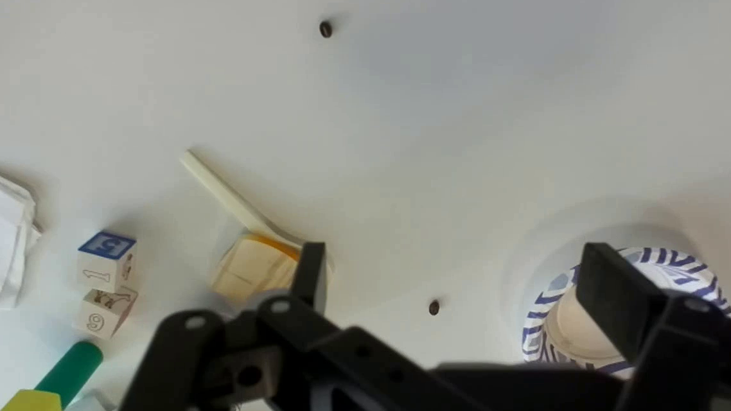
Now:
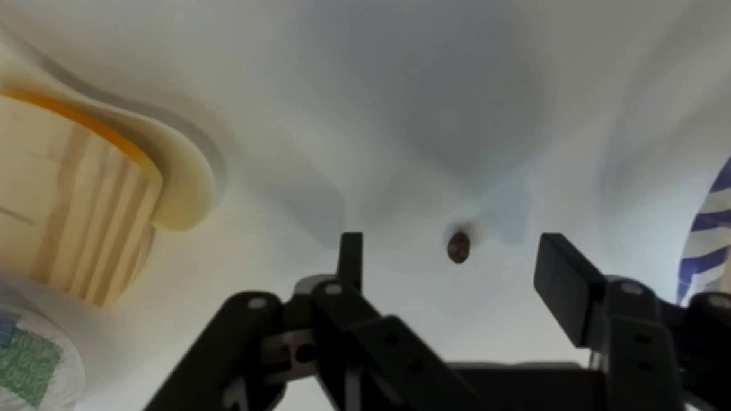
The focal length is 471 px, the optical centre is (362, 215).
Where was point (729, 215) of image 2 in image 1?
[540, 314]
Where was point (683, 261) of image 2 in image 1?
[524, 329]
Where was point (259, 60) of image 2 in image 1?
[355, 227]
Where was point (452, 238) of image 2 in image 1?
[431, 303]
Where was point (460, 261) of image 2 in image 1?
[434, 314]
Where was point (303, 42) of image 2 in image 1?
[374, 222]
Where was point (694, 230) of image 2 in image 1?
[528, 317]
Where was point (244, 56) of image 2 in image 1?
[349, 225]
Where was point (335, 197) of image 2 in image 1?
[380, 281]
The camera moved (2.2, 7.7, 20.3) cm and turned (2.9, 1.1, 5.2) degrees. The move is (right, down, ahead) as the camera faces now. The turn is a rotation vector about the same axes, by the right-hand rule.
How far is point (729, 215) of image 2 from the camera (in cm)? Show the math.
Same point in image 1: (540, 314)
Lens distortion: small
Corrected for the turn = (540, 314) rotated by (-2.9, -1.1, -5.2) degrees = (541, 322)
Disparity in x = 541 − 729 = -188 px
Pixels from centre = 541 − 362 = 179 px
Depth = (focal length × move right − pixels from centre × move ahead) ÷ disparity = (471 × 2.2 − 179 × 20.3) ÷ (-188) = (1036.2 − 3633.7) ÷ (-188) = -2597.5 ÷ (-188) = 13.8 cm
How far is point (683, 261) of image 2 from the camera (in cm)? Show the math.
Same point in image 1: (524, 329)
Lens distortion: small
Corrected for the turn = (524, 329) rotated by (-2.9, -1.1, -5.2) degrees = (527, 339)
Disparity in x = 527 − 683 = -156 px
Pixels from centre = 527 − 362 = 165 px
Depth = (focal length × move right − pixels from centre × move ahead) ÷ disparity = (471 × 2.2 − 165 × 20.3) ÷ (-156) = (1036.2 − 3349.5) ÷ (-156) = -2313.3 ÷ (-156) = 14.8 cm
